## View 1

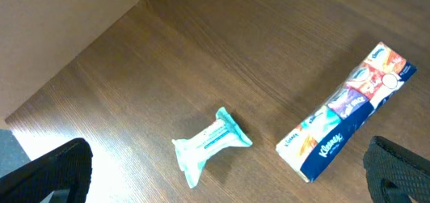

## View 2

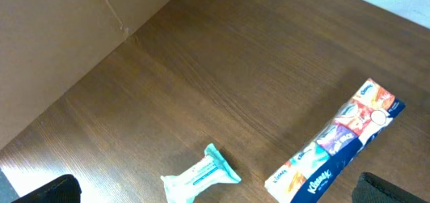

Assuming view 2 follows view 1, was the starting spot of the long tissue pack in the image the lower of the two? no
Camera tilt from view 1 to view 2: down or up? up
